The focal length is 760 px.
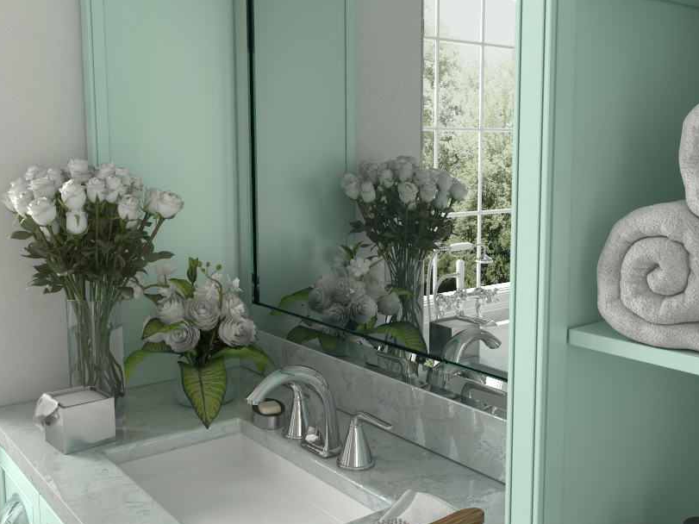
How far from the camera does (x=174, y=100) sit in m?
2.14

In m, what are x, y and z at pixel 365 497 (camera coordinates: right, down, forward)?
(0.03, 0.47, 1.52)

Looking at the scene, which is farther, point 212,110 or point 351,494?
point 212,110

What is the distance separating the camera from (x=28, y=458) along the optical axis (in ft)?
5.51

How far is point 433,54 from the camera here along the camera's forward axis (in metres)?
1.59

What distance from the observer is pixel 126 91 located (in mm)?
2058

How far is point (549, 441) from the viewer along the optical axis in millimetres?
901

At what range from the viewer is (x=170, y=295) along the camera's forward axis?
1978 millimetres

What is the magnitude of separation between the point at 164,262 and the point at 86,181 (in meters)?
0.46

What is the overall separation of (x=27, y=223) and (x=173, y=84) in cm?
57

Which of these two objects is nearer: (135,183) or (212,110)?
(135,183)

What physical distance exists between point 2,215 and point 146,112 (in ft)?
1.51

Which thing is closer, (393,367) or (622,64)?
(622,64)

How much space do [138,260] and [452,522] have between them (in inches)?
38.4

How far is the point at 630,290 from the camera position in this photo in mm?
816

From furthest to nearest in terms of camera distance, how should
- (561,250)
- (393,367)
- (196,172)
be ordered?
1. (196,172)
2. (393,367)
3. (561,250)

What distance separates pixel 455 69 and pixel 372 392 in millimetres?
785

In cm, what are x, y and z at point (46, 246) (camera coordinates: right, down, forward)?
(-70, -4, 178)

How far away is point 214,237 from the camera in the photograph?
2267 millimetres

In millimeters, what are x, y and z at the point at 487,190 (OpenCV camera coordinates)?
(273, -143, 1506)

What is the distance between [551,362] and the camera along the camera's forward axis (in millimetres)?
886

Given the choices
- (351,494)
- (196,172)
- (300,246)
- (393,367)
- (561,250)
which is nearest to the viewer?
(561,250)

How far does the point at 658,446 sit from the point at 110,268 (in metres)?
1.29
